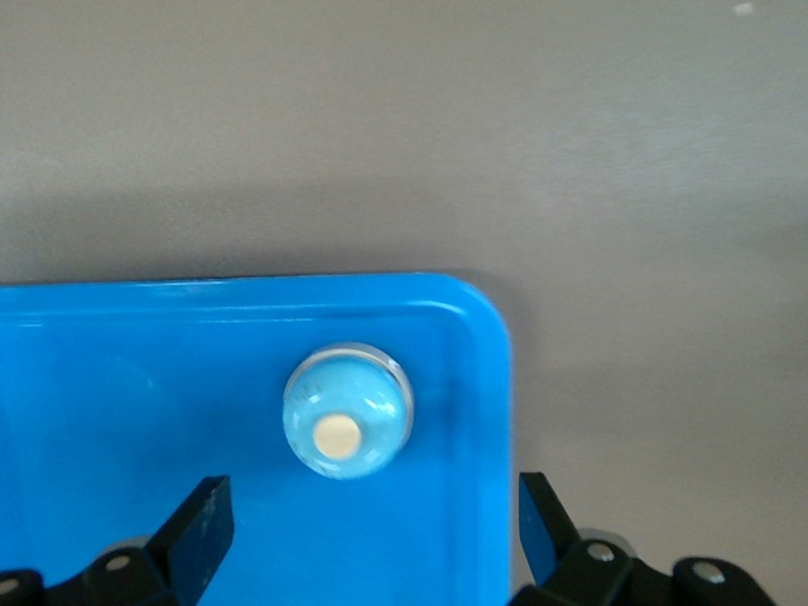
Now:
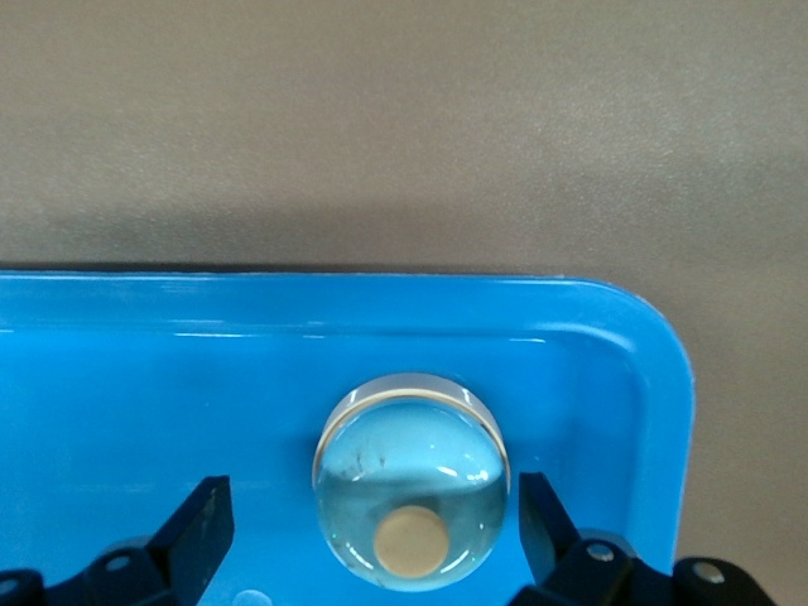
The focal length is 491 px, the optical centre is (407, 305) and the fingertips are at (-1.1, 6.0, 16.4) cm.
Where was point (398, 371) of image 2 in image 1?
[338, 341]
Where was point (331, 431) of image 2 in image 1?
[293, 380]
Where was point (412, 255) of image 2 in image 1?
[341, 265]
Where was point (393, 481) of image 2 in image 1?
[328, 402]
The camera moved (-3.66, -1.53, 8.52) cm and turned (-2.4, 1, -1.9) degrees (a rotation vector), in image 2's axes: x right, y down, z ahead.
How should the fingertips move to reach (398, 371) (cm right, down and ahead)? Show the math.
In image 1: (338, 341)
Lens distortion: small
Without the rotation = (338, 341) rotated by (2.4, -1, 1.9) degrees = (329, 318)
Disparity in x = 329 − 398 = -69 px
Pixels from centre = 329 − 407 = -78 px
Depth = (focal length × move right − pixels from centre × move ahead) ÷ disparity = (491 × (-3.66) − (-78) × 8.52) ÷ (-69) = (-1797.06 − (-664.56)) ÷ (-69) = -1132.5 ÷ (-69) = 16.4 cm
Right of the camera = (x − centre x) × depth ÷ focal length = (398 − 407) × 16.4 ÷ 491 = -0.3 cm
Down from the camera = (y − centre y) × depth ÷ focal length = (371 − 305) × 16.4 ÷ 491 = 2.2 cm
From the fingertips = (right, down, depth) − fingertips = (-0.3, 2.2, 16.4) − (-1.1, 6.0, 16.4) = (0.8, -3.8, 0.0) cm
Between the fingers? no
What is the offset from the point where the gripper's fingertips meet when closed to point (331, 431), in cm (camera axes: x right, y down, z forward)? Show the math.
In image 1: (293, 380)
Lens distortion: small
Without the rotation = (293, 380) rotated by (2.4, -1, 1.9) degrees = (282, 355)
Disparity in y = 355 − 431 = -76 px
Pixels from centre = 355 − 305 = 50 px
Depth = (focal length × move down − pixels from centre × move ahead) ÷ disparity = (491 × (-1.53) − 50 × 8.52) ÷ (-76) = (-751.23 − 426) ÷ (-76) = -1177.23 ÷ (-76) = 15.5 cm
Right of the camera = (x − centre x) × depth ÷ focal length = (331 − 407) × 15.5 ÷ 491 = -2.4 cm
Down from the camera = (y − centre y) × depth ÷ focal length = (431 − 305) × 15.5 ÷ 491 = 4.0 cm
From the fingertips = (right, down, depth) − fingertips = (-2.4, 4.0, 15.5) − (-1.1, 6.0, 16.4) = (-1.3, -2.0, -0.9) cm
Between the fingers? no
